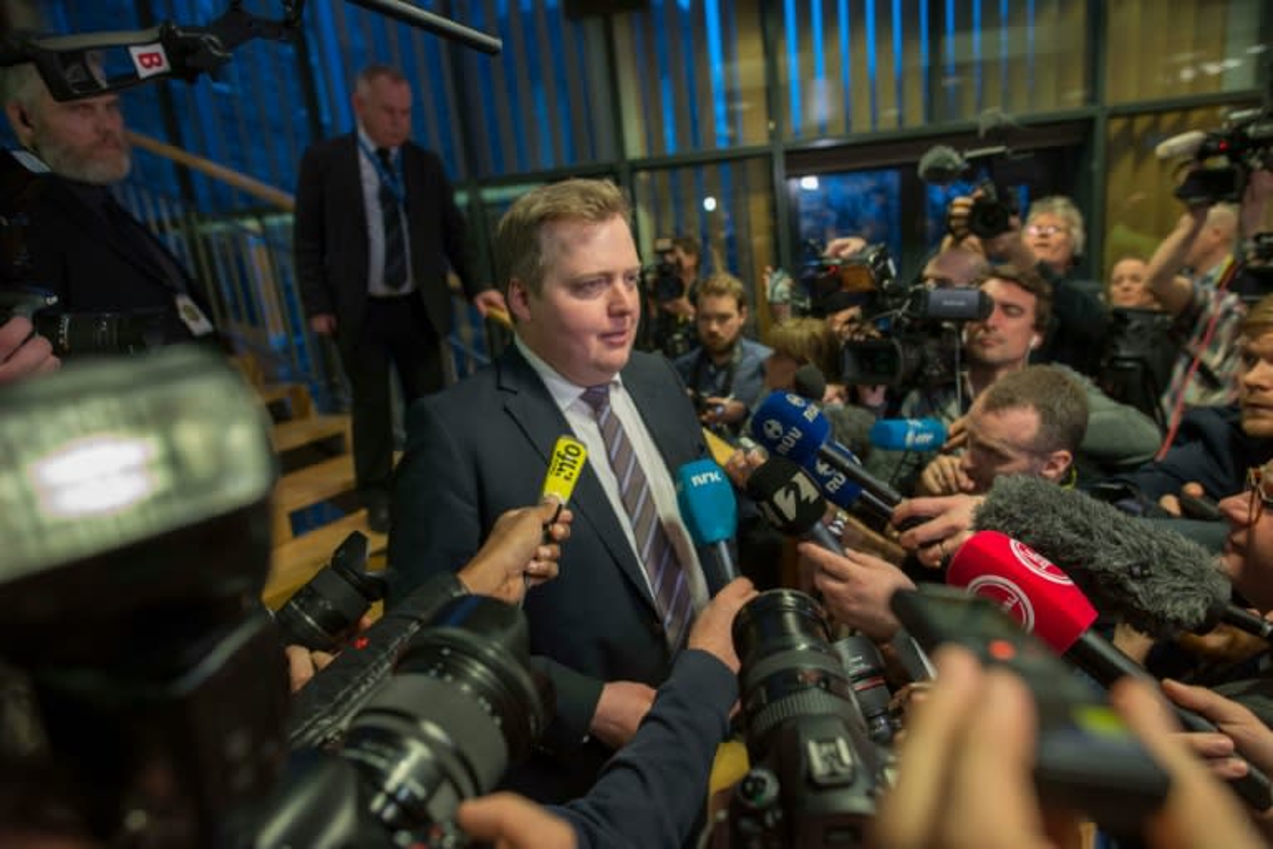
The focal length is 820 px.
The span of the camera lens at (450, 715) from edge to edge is 8.1 cm.
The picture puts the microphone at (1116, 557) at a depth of 66.8 cm.
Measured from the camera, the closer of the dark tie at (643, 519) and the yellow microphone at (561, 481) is the yellow microphone.
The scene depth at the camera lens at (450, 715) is 43.1 cm.
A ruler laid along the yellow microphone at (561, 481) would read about 17.0 cm.
